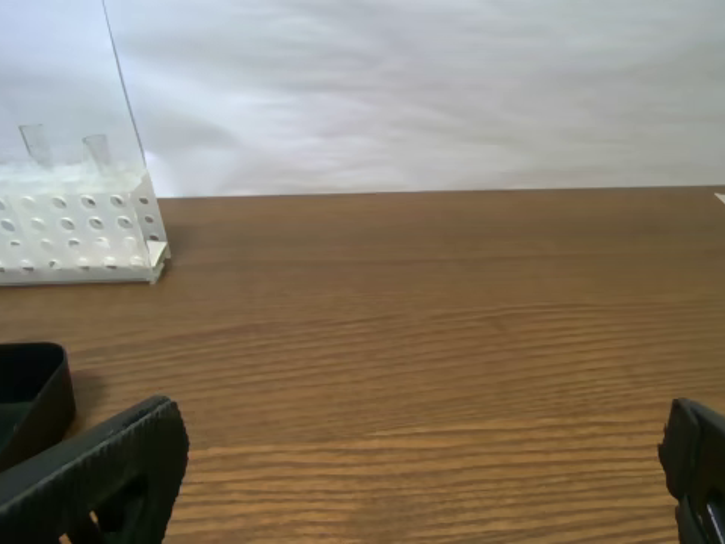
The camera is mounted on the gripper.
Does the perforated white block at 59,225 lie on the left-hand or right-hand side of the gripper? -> Left.
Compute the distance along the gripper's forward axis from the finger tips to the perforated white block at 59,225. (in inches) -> 10.7 in.
